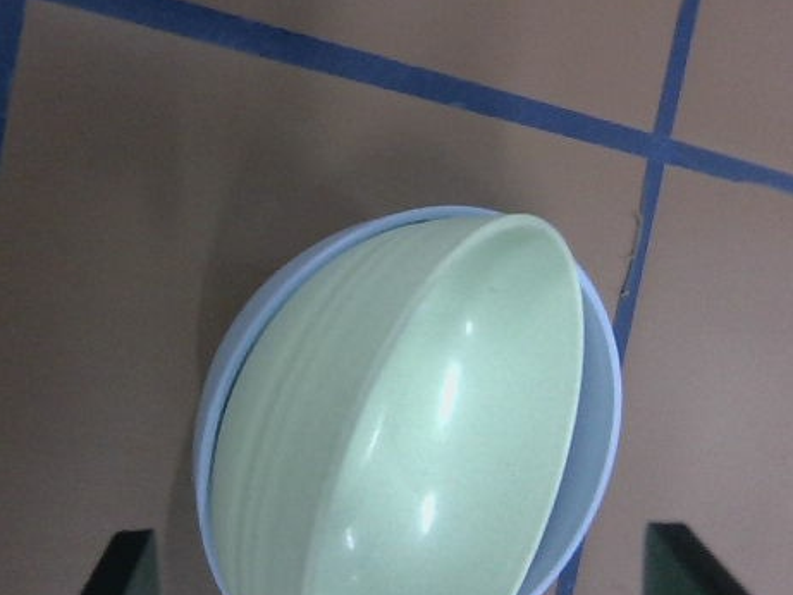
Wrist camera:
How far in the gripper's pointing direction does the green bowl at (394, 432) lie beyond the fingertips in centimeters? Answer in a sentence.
Depth-wise, along the approach, the green bowl at (394, 432) lies in front of the fingers by 10.1 centimetres.
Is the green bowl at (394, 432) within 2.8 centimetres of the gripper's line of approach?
yes
